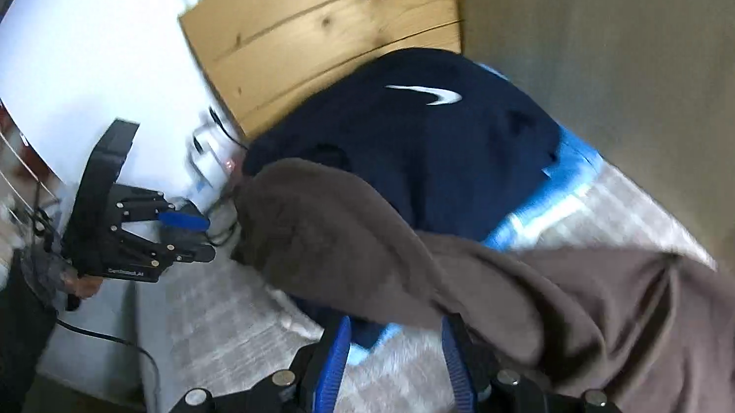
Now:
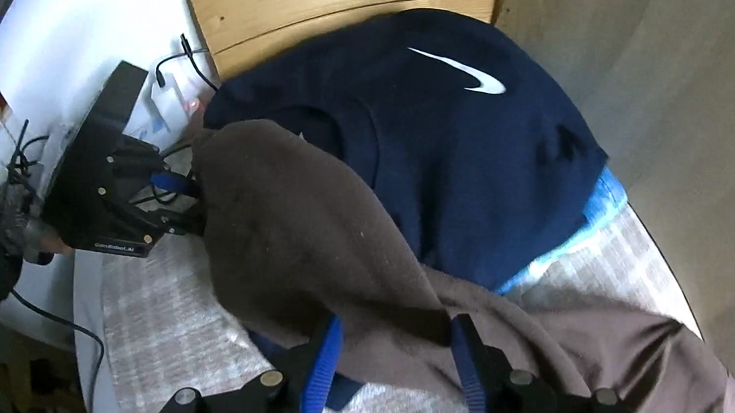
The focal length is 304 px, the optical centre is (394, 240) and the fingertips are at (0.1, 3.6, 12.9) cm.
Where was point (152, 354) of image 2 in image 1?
[217, 365]
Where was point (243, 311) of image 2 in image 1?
[296, 299]
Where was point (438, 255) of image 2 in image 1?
[428, 223]
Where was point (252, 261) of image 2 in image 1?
[295, 255]
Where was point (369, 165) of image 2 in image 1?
[370, 175]
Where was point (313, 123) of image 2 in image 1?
[324, 154]
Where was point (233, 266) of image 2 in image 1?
[281, 270]
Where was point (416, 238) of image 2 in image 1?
[409, 215]
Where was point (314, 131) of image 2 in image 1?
[326, 158]
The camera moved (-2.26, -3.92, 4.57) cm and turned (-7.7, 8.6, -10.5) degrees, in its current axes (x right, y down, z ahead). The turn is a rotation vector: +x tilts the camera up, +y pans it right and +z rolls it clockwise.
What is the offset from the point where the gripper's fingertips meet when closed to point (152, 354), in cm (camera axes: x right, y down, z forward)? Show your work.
Same point in image 1: (217, 365)
Lens distortion: too large to triangulate
Estimated depth ~ 17.1 cm
Right of the camera ~ -19.4 cm
Down from the camera ~ 9.2 cm
From the fingertips = (right, down, depth) - fingertips = (-19.4, 9.2, 17.1) - (0.1, 3.6, 12.9) = (-19.5, 5.6, 4.2) cm
Would closing now pinch that exact spot? no
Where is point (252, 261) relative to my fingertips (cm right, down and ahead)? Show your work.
Same point in image 1: (295, 255)
Lens distortion: small
With the camera's turn undone = (295, 255) rotated by (7.7, -8.6, 10.5) degrees = (244, 190)
Shift in y = 190 - 261 = -71 px
Pixels from centre = 190 - 240 = -50 px
Depth = (focal length * move down - pixels from centre * move ahead) / shift = (304 * (-3.92) - (-50) * 4.57) / (-71) = (-1191.68 - (-228.5)) / (-71) = -963.18 / (-71) = 13.6 cm
Right of the camera ~ -6.9 cm
Down from the camera ~ 1.0 cm
From the fingertips = (right, down, depth) - fingertips = (-6.9, 1.0, 13.6) - (0.1, 3.6, 12.9) = (-7.0, -2.6, 0.7) cm
Would closing now pinch that exact spot? no
